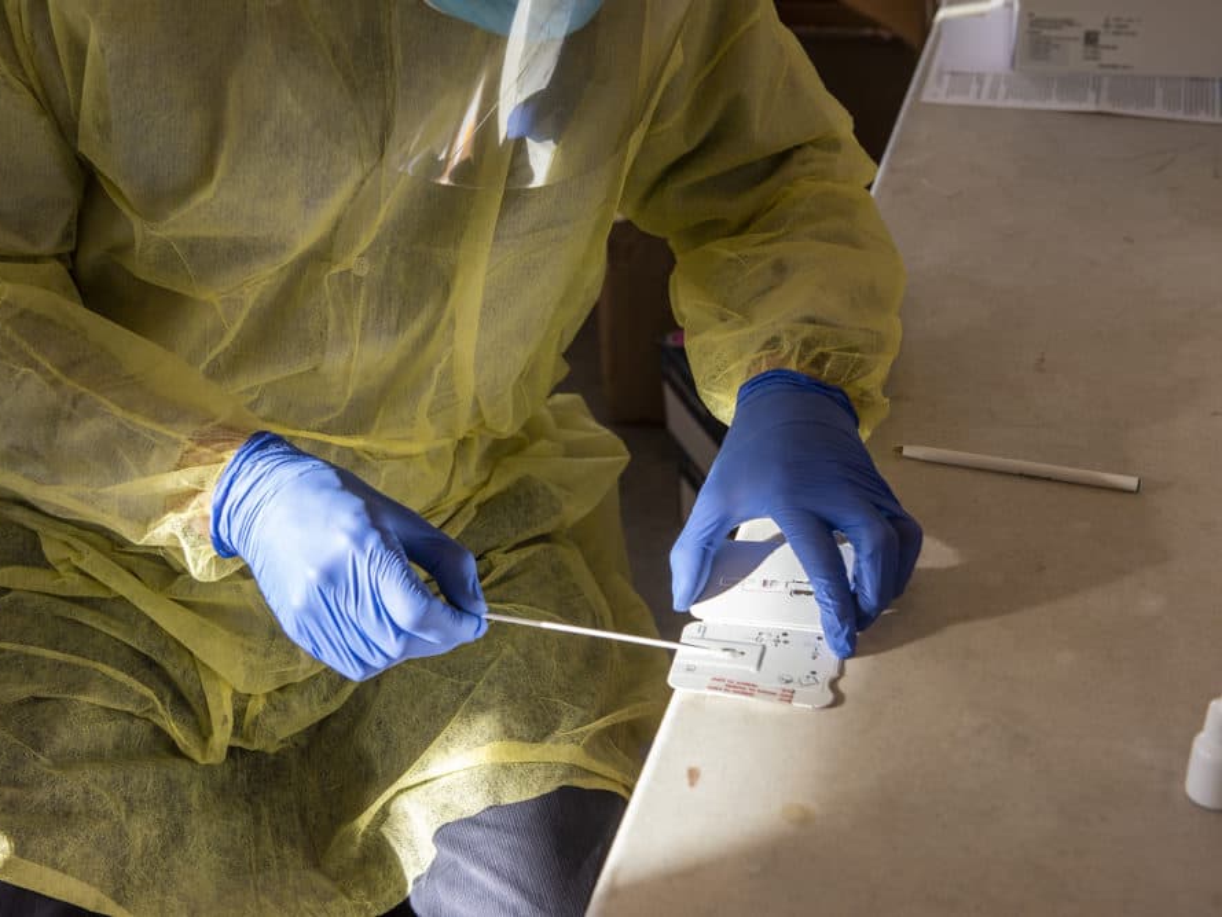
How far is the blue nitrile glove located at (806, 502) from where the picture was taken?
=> 1.24m.
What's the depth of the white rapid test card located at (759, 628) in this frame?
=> 1.21m.
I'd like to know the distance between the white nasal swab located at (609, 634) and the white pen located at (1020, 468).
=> 0.26m.
